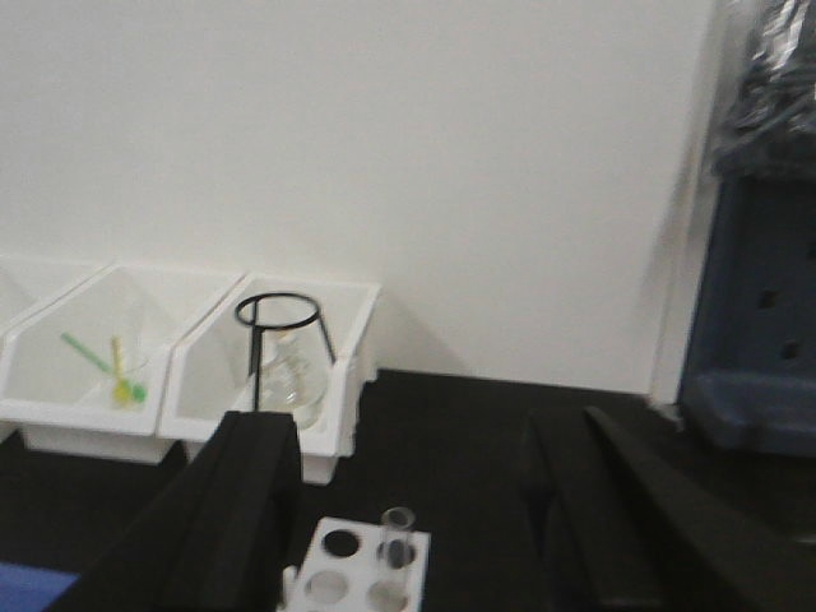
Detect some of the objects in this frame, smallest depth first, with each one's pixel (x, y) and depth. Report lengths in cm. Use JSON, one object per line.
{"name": "black plastic bag", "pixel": [769, 130], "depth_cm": 51.3}
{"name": "black ring stand", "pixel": [258, 330], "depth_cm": 56.9}
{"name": "white plastic bin", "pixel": [208, 376], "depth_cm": 60.4}
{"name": "white plastic bin", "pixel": [56, 383], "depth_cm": 62.3}
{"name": "clear glass bottle", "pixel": [290, 384], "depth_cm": 62.4}
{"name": "yellow plastic tool", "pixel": [123, 394], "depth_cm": 64.1}
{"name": "blue plastic object", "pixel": [749, 383], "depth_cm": 65.4}
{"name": "white plastic bin", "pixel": [27, 284], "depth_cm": 76.0}

